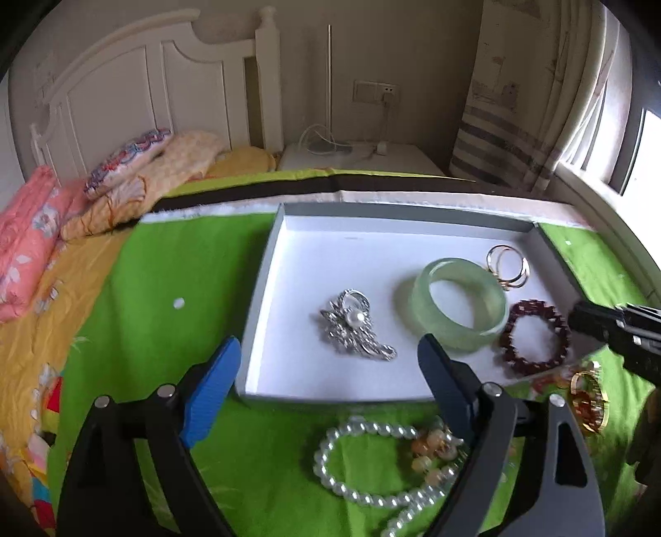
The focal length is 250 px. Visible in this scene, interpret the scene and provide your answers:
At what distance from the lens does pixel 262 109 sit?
742mm

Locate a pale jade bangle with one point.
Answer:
[459,307]

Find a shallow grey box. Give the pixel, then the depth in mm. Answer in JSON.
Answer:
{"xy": [255, 298], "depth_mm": 147}

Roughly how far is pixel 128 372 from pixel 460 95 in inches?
45.63

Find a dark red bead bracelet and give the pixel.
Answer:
(533, 337)

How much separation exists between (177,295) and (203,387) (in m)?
0.142

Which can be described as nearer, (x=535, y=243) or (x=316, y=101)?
(x=535, y=243)

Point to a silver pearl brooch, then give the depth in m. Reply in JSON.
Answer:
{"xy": [356, 326], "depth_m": 0.166}

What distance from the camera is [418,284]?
173 millimetres

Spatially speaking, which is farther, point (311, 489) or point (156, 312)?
point (156, 312)

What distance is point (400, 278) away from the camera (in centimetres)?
19.8

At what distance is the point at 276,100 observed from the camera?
725mm

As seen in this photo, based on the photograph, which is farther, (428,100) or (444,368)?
(428,100)

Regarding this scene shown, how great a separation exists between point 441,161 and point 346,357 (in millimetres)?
1042

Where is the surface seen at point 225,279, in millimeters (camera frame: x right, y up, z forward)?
(-86, -5, 199)

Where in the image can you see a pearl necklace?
[372,466]

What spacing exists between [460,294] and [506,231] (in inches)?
4.86

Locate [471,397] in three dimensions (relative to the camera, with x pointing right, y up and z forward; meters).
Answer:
(0.046, -0.040, 0.065)

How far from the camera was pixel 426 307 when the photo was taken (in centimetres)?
16.1

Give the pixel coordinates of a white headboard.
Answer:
(136, 95)

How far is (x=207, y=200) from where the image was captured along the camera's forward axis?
0.949ft

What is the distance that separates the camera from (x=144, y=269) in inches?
7.95

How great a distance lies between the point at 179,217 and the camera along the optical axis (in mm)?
264
